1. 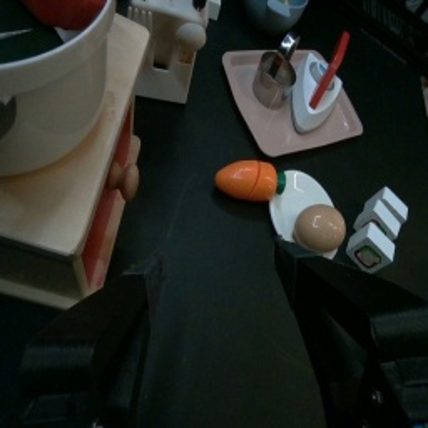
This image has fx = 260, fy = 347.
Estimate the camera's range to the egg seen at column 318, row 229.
27.7 centimeters

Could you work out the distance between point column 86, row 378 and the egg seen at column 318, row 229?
25.4 centimeters

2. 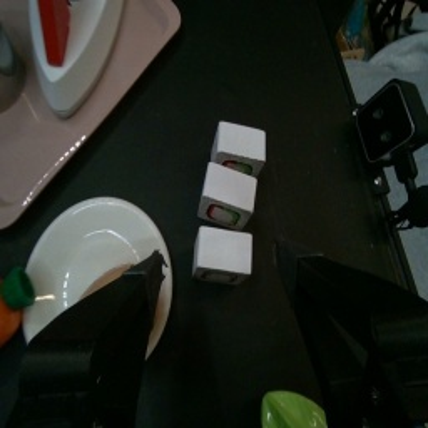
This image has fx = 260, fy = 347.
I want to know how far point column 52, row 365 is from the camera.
6.9 centimeters

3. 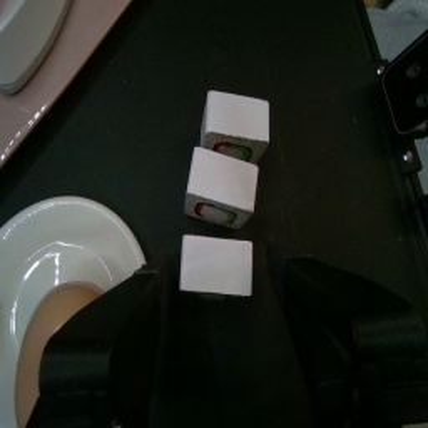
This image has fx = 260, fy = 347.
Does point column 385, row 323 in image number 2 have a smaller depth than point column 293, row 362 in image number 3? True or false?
True

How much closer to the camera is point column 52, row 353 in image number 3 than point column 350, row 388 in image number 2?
3.0 centimeters

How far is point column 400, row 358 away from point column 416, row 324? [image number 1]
0.9 centimeters

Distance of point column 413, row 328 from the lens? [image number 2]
7.2 centimeters

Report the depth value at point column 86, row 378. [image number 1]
6.9 centimeters

